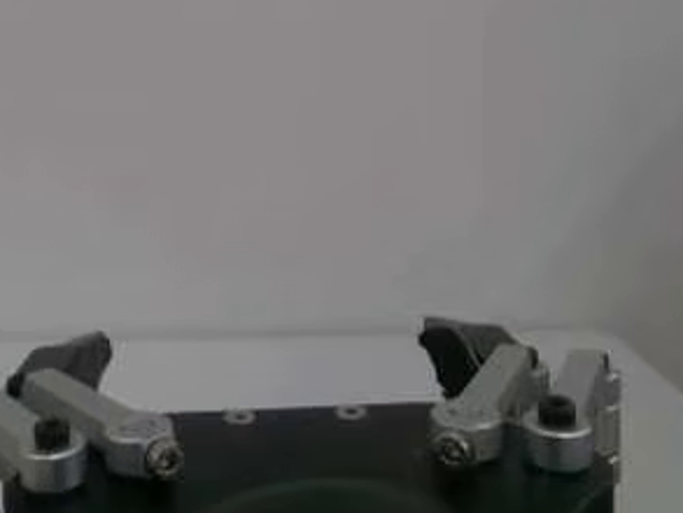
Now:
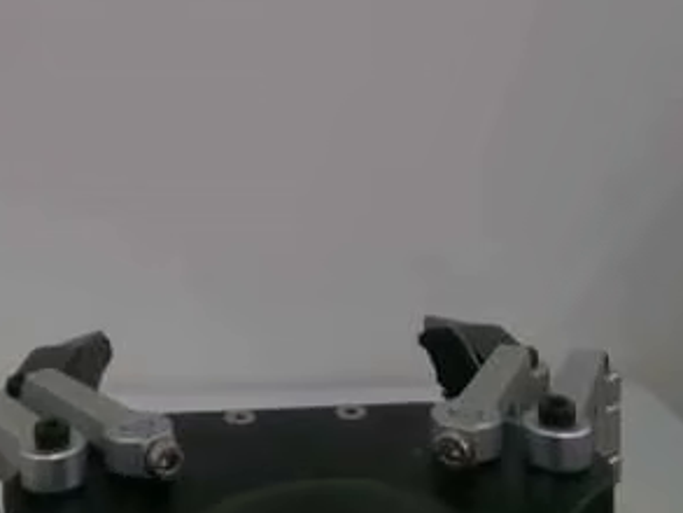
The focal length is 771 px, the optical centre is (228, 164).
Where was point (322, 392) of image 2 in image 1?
[300, 339]
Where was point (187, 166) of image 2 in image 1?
[169, 112]
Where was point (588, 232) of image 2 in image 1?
[564, 182]
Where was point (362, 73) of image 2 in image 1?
[343, 20]
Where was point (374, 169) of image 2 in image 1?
[354, 116]
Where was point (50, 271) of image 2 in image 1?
[31, 216]
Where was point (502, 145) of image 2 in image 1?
[480, 95]
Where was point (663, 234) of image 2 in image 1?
[637, 185]
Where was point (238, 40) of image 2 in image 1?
out of view
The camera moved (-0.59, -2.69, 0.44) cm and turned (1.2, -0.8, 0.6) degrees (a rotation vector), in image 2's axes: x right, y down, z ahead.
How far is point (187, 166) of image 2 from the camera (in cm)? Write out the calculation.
Match in image 1: (169, 112)
Lens distortion: small
Corrected for the turn = (169, 112) rotated by (-1.2, 0.8, -0.6) degrees = (179, 129)
Parallax in y = 129 - 166 = -37 px
Pixels from centre = 129 - 164 = -35 px
Depth = (focal length * move down - pixels from centre * move ahead) / parallax = (771 * (-2.69) - (-35) * 0.44) / (-37) = (-2073.99 - (-15.4)) / (-37) = -2058.59 / (-37) = 55.6 cm
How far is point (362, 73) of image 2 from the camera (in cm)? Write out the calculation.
Match in image 1: (343, 20)
Lens distortion: small
Corrected for the turn = (343, 20) rotated by (-1.2, 0.8, -0.6) degrees = (352, 35)
Parallax in y = 35 - 73 = -38 px
Pixels from centre = 35 - 164 = -129 px
Depth = (focal length * move down - pixels from centre * move ahead) / parallax = (771 * (-2.69) - (-129) * 0.44) / (-38) = (-2073.99 - (-56.76)) / (-38) = -2017.23 / (-38) = 53.1 cm
